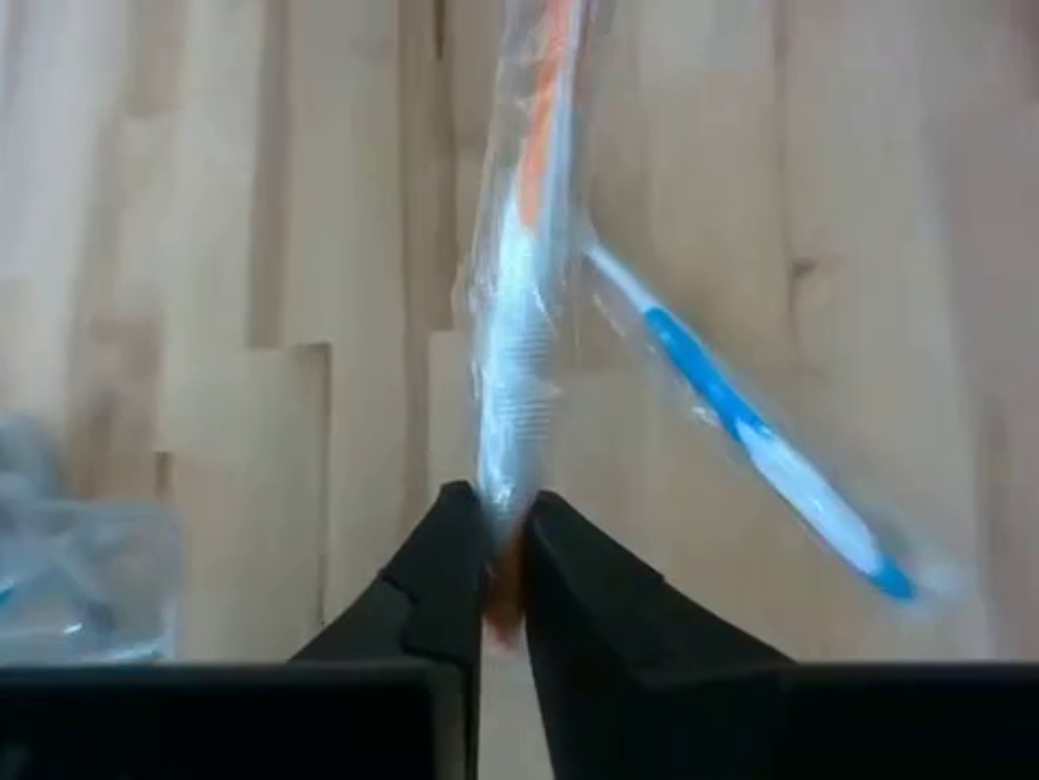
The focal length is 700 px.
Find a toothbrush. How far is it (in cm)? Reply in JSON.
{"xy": [778, 462], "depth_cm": 23.0}
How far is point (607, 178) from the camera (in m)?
0.268
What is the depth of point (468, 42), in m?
0.299
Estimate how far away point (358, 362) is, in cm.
28.9
